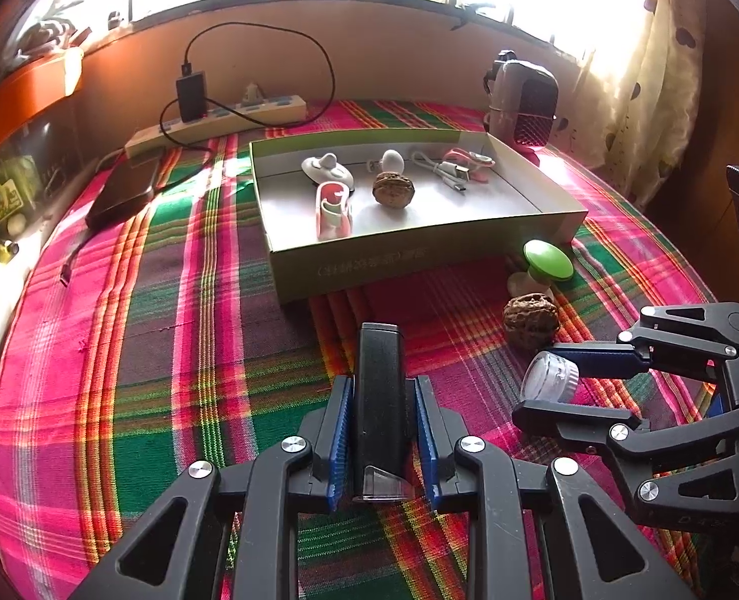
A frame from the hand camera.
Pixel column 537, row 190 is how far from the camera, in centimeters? 24.6 centimeters
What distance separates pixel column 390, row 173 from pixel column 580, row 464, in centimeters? 21.4 centimeters
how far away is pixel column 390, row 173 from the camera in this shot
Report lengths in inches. 8.2 inches
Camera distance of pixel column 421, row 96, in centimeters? 49.2 centimeters
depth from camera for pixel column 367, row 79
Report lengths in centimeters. 44.2 centimeters
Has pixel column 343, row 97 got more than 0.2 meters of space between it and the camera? yep
